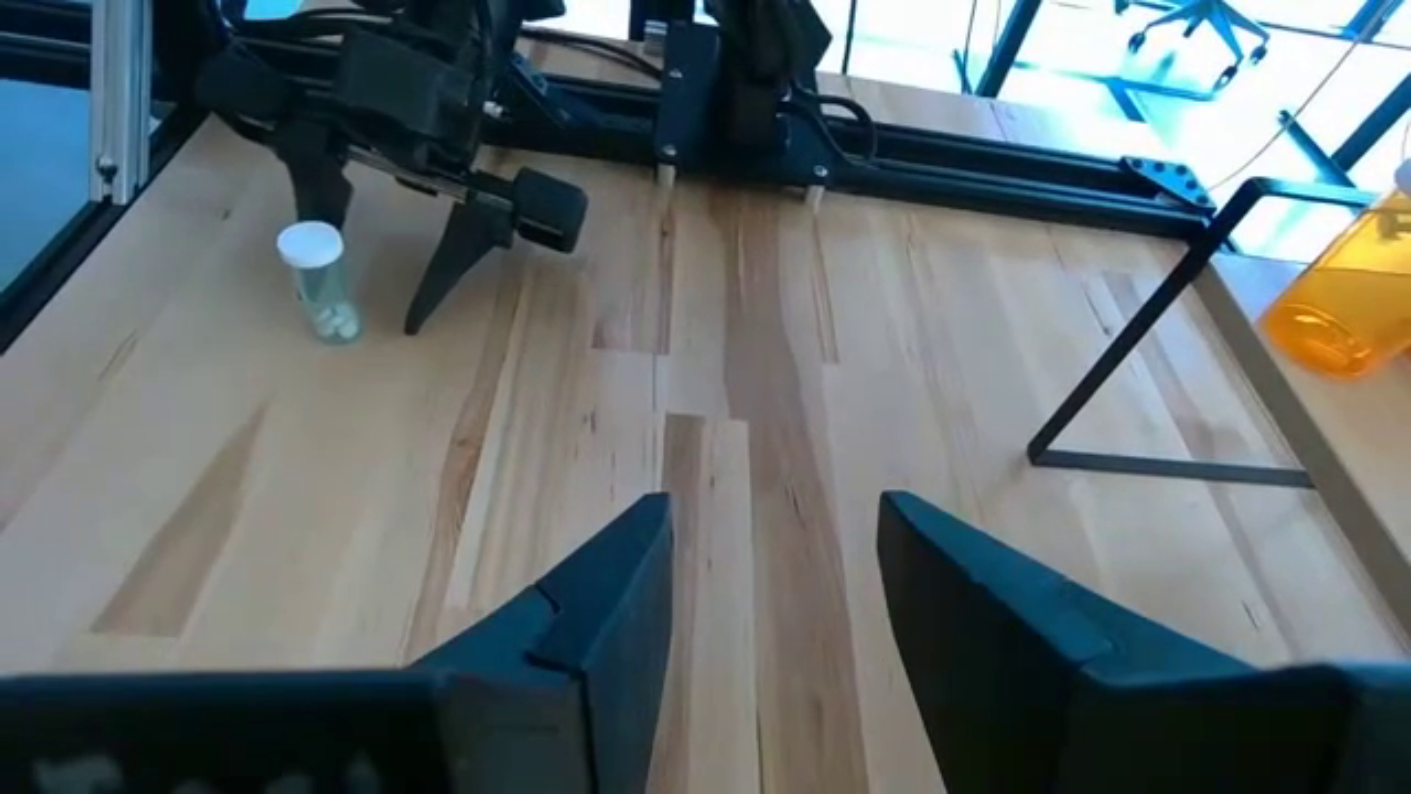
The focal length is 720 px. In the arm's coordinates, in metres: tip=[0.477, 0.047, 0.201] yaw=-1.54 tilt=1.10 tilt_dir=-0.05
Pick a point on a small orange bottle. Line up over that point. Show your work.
Small orange bottle: pixel (1334, 320)
Spot straight below the gripper: below the picture
Offset right in the picture: about 0.207 m
Offset up in the picture: about 0.122 m
Picture right, in the arm's axes = (cos(yaw), sin(yaw)) = (cos(-1.54), sin(-1.54)) = (0.031, -1.000)
Picture up, in the arm's axes = (-sin(yaw), cos(yaw)) = (1.000, 0.031)
Move = offset right * picture right + offset up * picture up = 0.207 * (0.031, -1.000) + 0.122 * (1.000, 0.031) = (0.128, -0.203) m
Goal = tip + move = (0.477, 0.047) + (0.128, -0.203) = (0.605, -0.156) m
Distance to move = sqrt(0.128^2 + (-0.203)^2) = 0.240 m
Lined up to begin with (within 0.02 m)? 0.240 >= 0.02, so no
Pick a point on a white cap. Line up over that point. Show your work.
White cap: pixel (311, 241)
Spot straight below the gripper: below the picture
Offset right in the picture: about -0.183 m
Offset up in the picture: about 0.216 m
Picture right, in the arm's axes = (cos(yaw), sin(yaw)) = (cos(-1.54), sin(-1.54)) = (0.031, -1.000)
Picture up, in the arm's axes = (-sin(yaw), cos(yaw)) = (1.000, 0.031)
Move = offset right * picture right + offset up * picture up = -0.183 * (0.031, -1.000) + 0.216 * (1.000, 0.031) = (0.210, 0.190) m
Goal = tip + move = (0.477, 0.047) + (0.210, 0.190) = (0.687, 0.237) m
Distance to move = sqrt(0.210^2 + 0.190^2) = 0.283 m
Lined up to begin with (within 0.02 m)? 0.283 >= 0.02, so no
